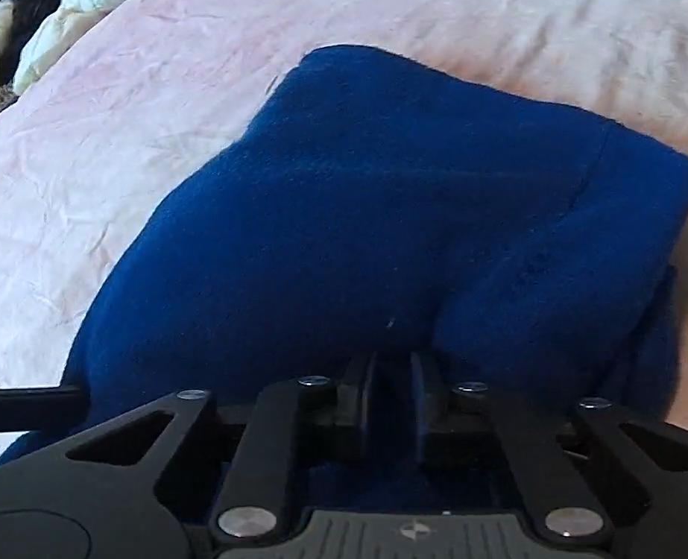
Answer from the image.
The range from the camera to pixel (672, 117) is 20 cm.
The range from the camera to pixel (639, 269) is 13 cm.
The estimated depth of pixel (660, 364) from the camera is 13 cm.
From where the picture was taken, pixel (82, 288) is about 30 cm away.
